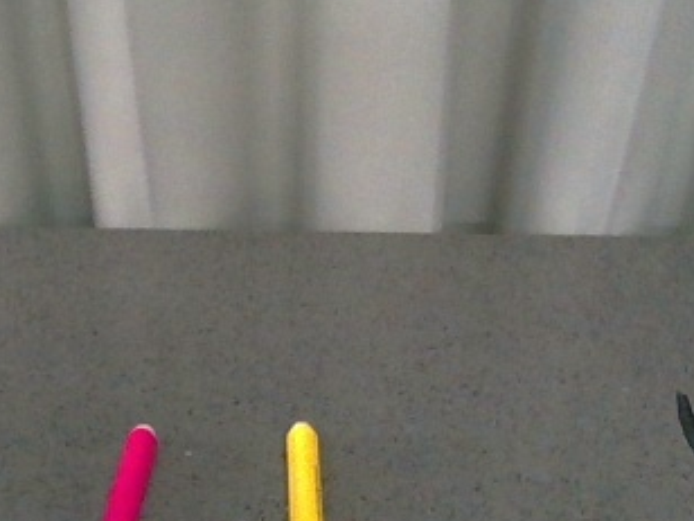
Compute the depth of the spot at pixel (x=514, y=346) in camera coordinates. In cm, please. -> 55.2 cm
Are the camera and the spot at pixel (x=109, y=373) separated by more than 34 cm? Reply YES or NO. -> YES
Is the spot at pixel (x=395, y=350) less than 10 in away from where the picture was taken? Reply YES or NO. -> NO
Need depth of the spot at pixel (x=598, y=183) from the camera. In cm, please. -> 64.9 cm
